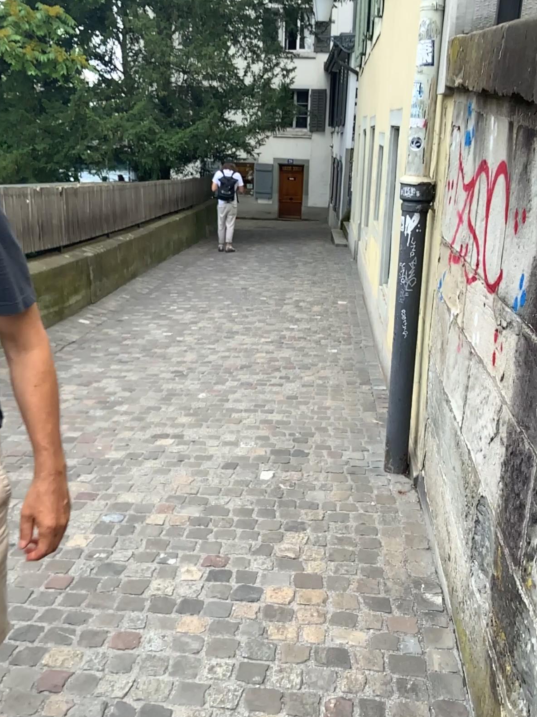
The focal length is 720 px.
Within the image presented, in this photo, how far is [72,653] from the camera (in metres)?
2.14

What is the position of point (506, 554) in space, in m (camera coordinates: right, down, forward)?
(0.52, 0.43, 1.57)

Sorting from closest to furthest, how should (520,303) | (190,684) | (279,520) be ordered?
(520,303), (190,684), (279,520)

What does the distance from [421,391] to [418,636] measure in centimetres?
109

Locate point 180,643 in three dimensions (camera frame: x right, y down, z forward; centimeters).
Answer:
(-27, 86, 219)

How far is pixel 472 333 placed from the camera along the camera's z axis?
1.97 m

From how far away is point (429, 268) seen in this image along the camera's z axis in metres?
3.00

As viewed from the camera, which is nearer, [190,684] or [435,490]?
[190,684]

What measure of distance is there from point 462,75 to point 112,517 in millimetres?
2141

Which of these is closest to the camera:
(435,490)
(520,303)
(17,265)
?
(17,265)

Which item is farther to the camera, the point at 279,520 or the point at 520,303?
the point at 279,520

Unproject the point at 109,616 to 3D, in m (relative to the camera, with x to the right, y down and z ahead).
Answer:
(-0.51, 0.82, 2.32)

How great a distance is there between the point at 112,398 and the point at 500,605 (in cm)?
318

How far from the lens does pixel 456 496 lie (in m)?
2.40

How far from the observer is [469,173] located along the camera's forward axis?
7.14 ft

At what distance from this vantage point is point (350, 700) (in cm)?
195

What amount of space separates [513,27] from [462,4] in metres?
1.21

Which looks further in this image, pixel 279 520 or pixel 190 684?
pixel 279 520

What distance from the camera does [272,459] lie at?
3.61 metres

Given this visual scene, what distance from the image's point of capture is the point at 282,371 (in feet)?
16.3

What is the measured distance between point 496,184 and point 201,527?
1.78 m

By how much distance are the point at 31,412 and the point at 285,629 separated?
1286 millimetres

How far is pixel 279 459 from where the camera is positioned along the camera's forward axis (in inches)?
142
